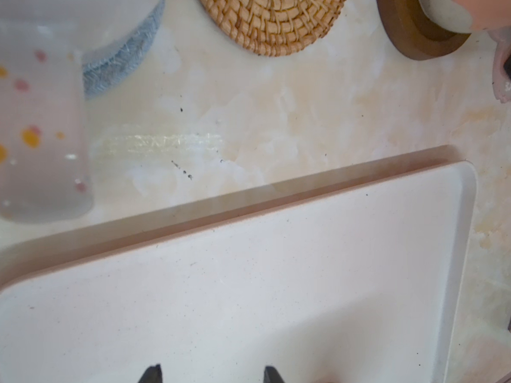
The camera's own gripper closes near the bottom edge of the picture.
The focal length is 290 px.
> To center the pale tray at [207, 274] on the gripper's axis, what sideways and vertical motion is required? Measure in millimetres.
3 to the left; 21 down
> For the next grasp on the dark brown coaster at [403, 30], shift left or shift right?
right
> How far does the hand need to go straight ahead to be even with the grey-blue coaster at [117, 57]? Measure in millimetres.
79
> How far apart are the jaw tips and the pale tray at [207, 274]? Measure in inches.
3.2
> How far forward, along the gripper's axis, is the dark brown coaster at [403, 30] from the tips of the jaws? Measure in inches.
6.0
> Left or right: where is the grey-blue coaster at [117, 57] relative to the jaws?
left
